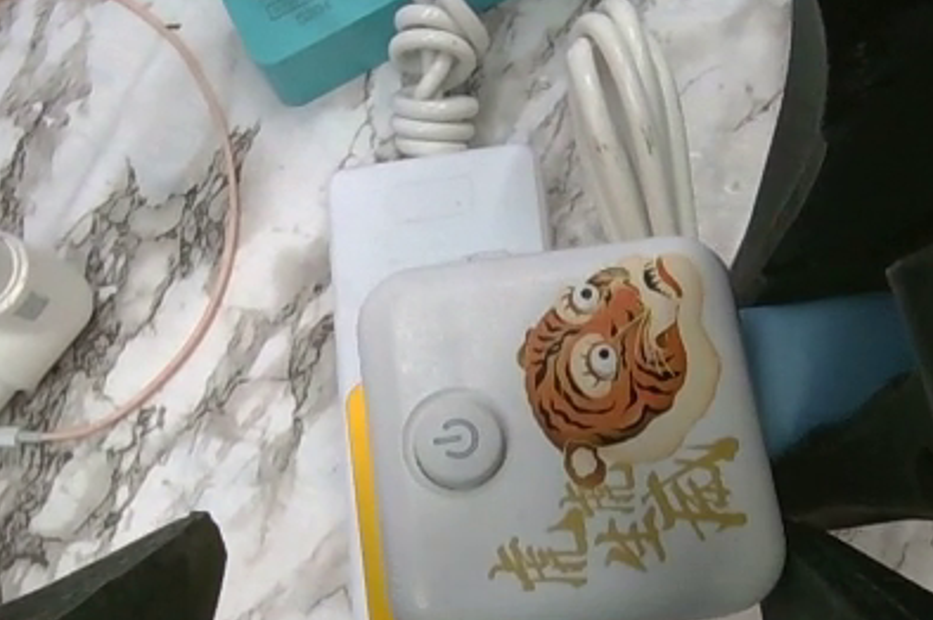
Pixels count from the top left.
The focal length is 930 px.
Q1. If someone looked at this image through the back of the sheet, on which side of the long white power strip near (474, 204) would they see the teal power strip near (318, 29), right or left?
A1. right

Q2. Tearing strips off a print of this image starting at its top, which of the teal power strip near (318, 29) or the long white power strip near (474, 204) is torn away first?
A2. the teal power strip

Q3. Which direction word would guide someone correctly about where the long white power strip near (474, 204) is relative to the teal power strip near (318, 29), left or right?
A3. right

